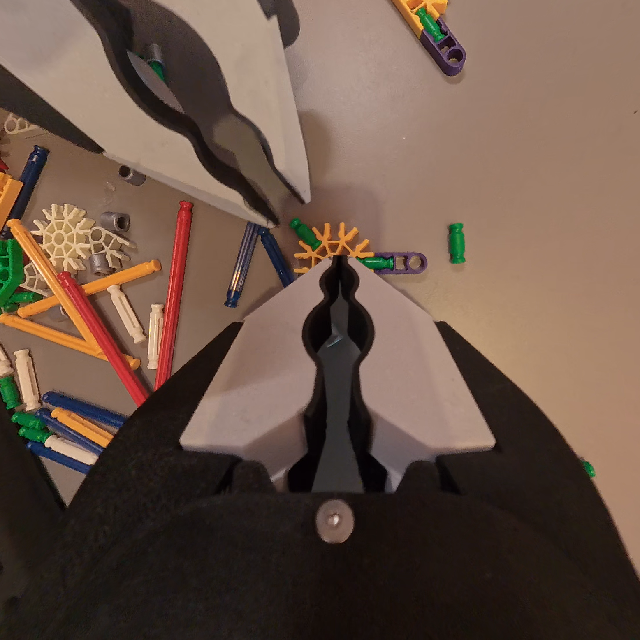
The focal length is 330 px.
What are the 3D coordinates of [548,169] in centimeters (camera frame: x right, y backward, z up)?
(10.0, -13.3, 6.6)

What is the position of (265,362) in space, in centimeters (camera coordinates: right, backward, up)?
(-1.3, -8.3, -1.0)

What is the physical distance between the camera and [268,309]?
0.101 m

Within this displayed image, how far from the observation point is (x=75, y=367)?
7.63 inches

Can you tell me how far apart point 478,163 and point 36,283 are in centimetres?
23.5

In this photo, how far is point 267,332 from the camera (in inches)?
3.65

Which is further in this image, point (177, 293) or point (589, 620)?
point (177, 293)

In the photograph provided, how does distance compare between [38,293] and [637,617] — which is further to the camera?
[38,293]

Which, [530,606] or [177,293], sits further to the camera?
[177,293]

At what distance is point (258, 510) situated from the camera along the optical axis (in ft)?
0.177

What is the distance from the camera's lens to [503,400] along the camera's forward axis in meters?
0.072

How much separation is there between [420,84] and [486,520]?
0.167 m

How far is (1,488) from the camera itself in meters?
0.189

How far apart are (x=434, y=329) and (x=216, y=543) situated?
68 mm

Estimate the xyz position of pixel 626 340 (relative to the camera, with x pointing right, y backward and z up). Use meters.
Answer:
(0.130, -0.133, -0.008)

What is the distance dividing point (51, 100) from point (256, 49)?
0.058 meters

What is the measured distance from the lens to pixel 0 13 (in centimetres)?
7.6

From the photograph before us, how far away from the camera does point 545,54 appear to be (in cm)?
12.8

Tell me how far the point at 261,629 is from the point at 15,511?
216 millimetres

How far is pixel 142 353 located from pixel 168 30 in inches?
6.67

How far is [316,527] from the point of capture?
52 mm
